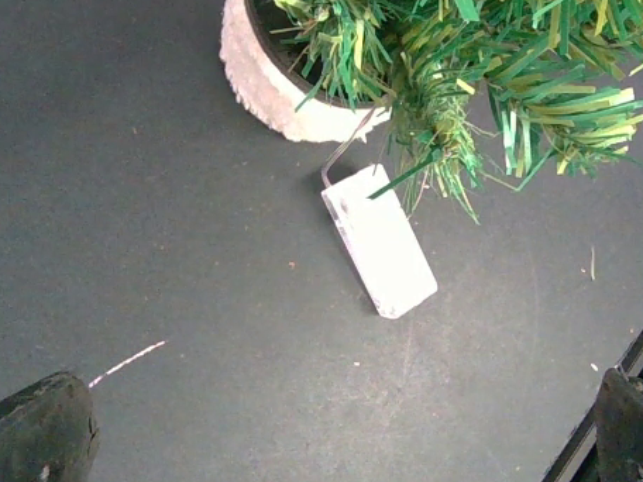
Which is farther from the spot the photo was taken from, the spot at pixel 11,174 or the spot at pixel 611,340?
Between the spot at pixel 11,174 and the spot at pixel 611,340, the greater distance from the camera belongs to the spot at pixel 611,340.
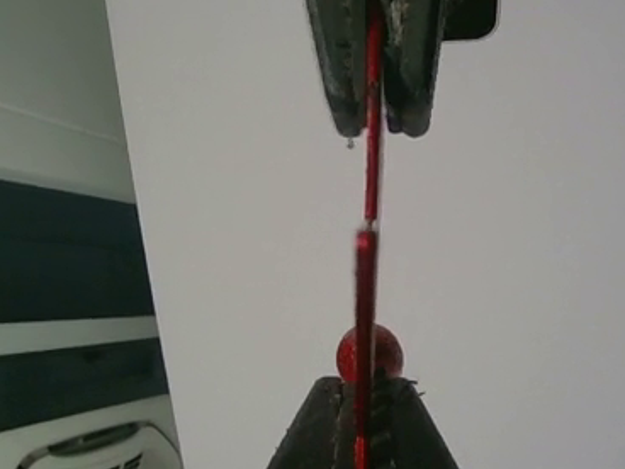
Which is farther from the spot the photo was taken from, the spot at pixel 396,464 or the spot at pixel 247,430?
Between the spot at pixel 396,464 and the spot at pixel 247,430, the greater distance from the camera belongs to the spot at pixel 247,430.
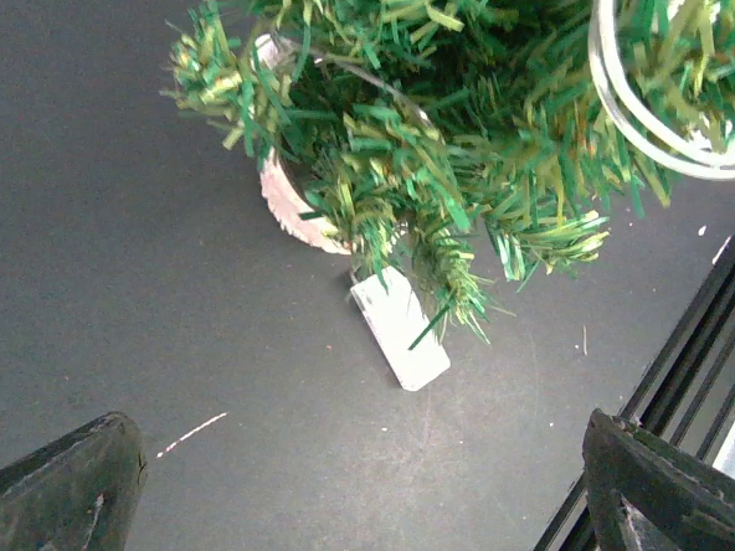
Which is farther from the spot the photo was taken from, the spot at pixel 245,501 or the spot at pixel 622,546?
Between the spot at pixel 245,501 and the spot at pixel 622,546, the greater distance from the camera belongs to the spot at pixel 245,501.
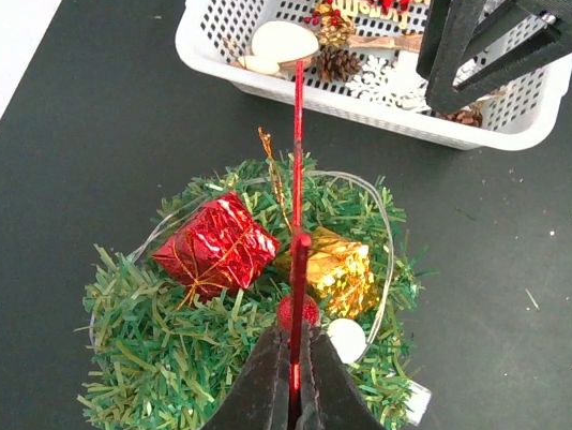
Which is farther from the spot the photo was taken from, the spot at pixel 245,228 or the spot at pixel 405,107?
Between the spot at pixel 245,228 and the spot at pixel 405,107, the greater distance from the camera belongs to the spot at pixel 405,107.
